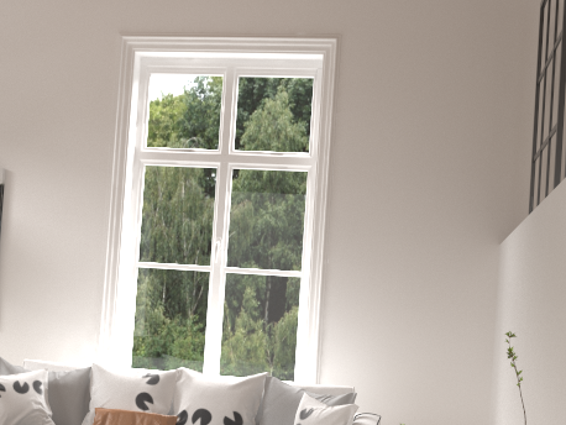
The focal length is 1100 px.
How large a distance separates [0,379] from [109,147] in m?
1.59

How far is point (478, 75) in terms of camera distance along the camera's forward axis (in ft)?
19.3

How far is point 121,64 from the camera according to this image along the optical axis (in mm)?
6128

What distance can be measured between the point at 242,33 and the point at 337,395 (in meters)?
2.14

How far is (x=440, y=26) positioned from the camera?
19.4 ft

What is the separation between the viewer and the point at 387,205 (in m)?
5.87

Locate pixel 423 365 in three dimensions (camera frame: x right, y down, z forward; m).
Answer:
(0.72, 0.79, 5.76)

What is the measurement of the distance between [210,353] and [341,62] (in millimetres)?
1745

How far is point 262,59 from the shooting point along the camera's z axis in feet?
20.4

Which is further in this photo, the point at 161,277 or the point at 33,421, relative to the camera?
the point at 161,277

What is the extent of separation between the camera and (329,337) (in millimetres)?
5836

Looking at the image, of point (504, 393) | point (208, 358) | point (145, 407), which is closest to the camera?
point (504, 393)

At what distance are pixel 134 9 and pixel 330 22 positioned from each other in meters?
1.10

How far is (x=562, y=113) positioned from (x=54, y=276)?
2.94 meters

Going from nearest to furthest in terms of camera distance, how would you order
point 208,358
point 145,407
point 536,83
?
1. point 145,407
2. point 536,83
3. point 208,358

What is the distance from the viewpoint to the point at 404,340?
5787mm

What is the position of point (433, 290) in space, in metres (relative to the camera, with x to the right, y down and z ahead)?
(0.77, 0.41, 5.79)

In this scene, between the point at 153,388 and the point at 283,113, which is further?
the point at 283,113

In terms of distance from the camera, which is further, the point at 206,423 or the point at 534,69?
the point at 534,69

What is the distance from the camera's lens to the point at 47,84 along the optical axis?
6170 mm

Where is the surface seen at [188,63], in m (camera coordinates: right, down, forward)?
(-0.54, -0.85, 6.26)

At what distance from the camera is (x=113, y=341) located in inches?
237

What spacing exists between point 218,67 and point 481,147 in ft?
5.01
